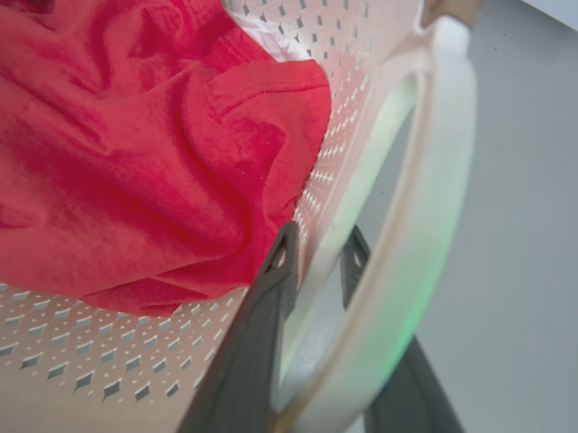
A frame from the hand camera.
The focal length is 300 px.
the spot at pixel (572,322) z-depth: 0.291 meters
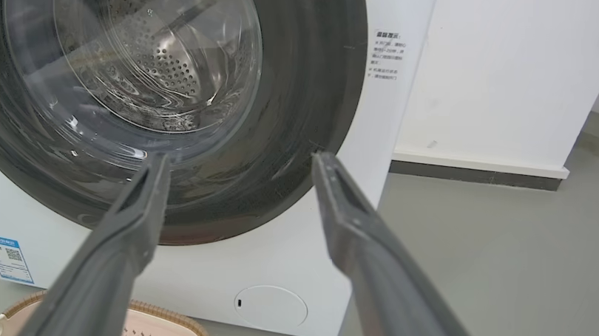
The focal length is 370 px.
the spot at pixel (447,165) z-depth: 1.152 meters
